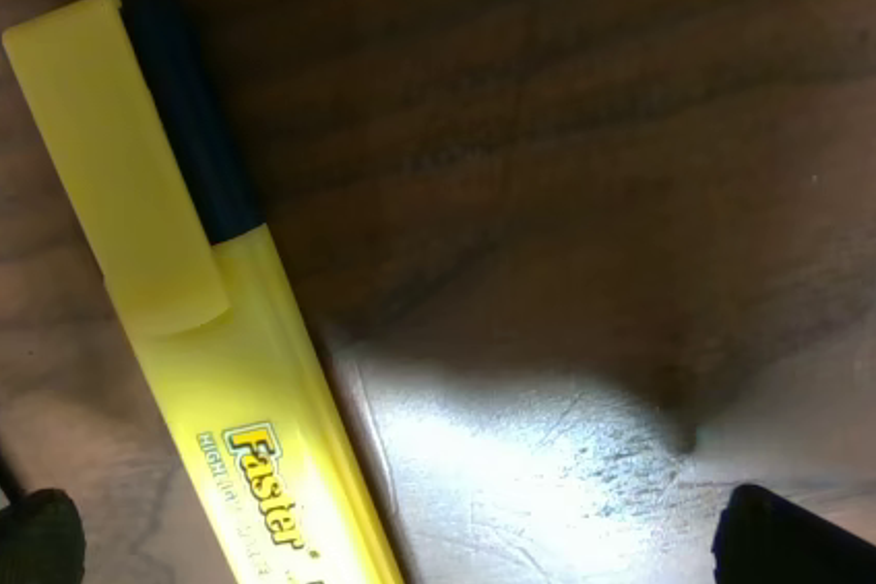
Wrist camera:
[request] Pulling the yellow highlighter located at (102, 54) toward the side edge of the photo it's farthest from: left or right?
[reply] right
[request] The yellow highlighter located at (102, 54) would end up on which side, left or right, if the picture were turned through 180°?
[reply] right
